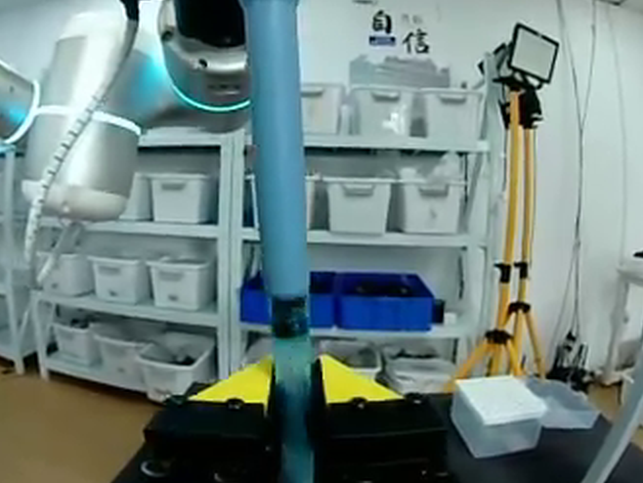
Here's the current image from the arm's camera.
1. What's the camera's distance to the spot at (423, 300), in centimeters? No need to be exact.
171 centimeters.
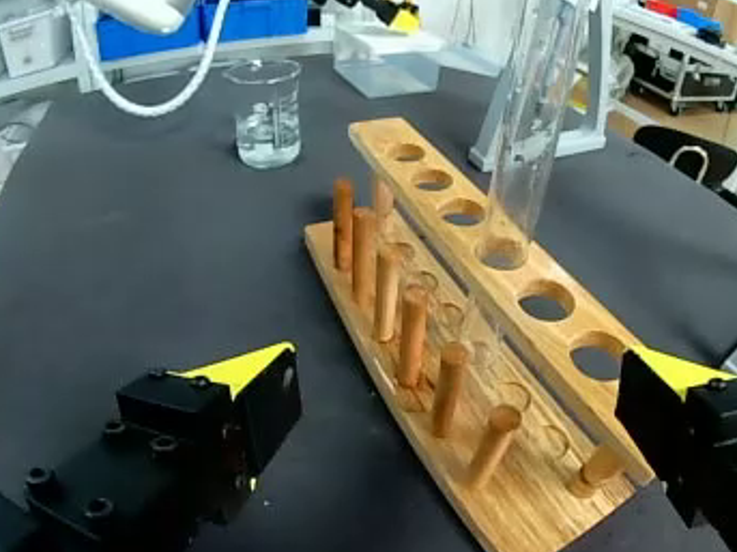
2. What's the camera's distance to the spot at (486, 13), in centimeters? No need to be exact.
237 centimeters.
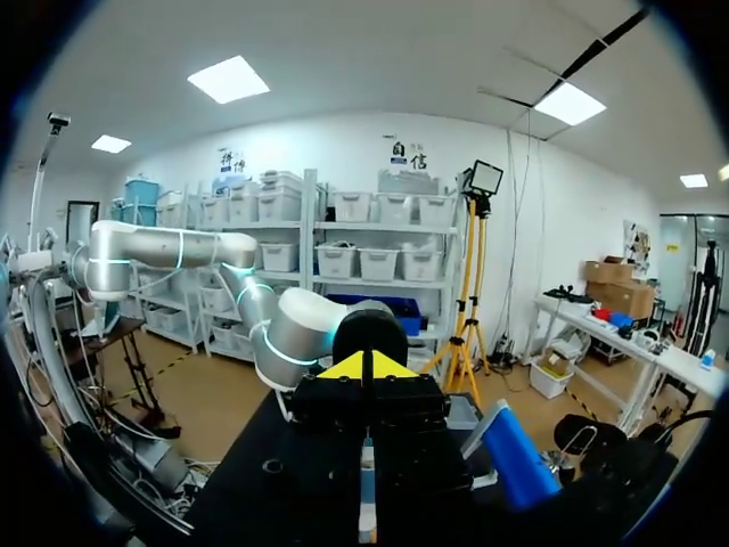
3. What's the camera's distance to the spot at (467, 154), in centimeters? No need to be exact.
218 centimeters.
